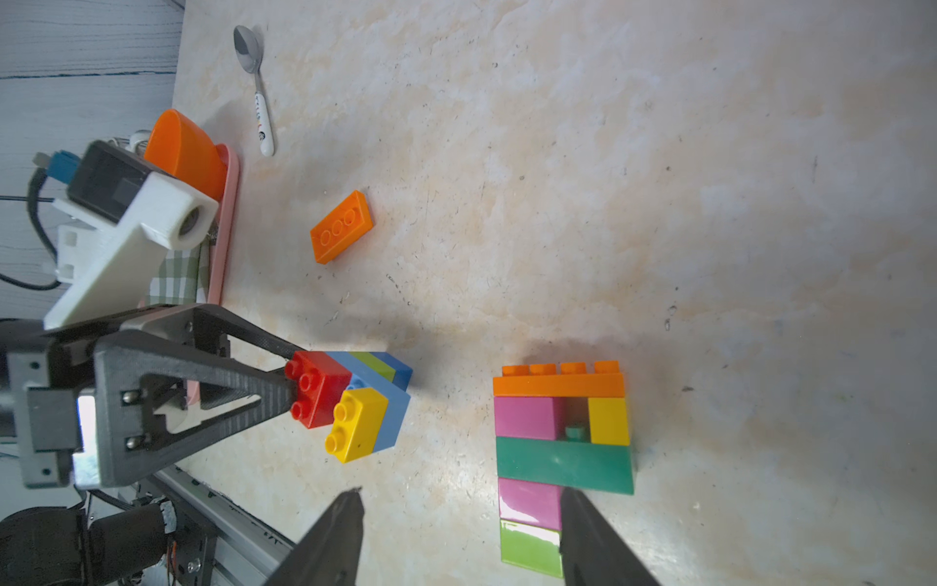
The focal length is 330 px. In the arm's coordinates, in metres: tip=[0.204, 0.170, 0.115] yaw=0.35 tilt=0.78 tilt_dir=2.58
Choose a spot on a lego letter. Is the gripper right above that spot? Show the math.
Lego letter: at (562, 459)
Going straight down, the gripper lands at: (542, 444)
Offset right in the image ≈ 0.009 m
Offset up in the image ≈ -0.005 m
Image right, in the arm's axes = (cos(yaw), sin(yaw)) = (cos(0.35), sin(0.35)) = (0.939, 0.343)
Image up, in the arm's axes = (-sin(yaw), cos(yaw)) = (-0.343, 0.939)
Move = offset right · image right + offset up · image up = 0.009 · (0.939, 0.343) + (-0.005) · (-0.343, 0.939) = (0.010, -0.002) m
New position = tip + move = (0.204, 0.170) + (0.010, -0.002) = (0.214, 0.168) m
Length of the move = √(0.010² + (-0.002)²) = 0.010 m
Lined up (within 0.02 m)? 0.010 < 0.02, so yes
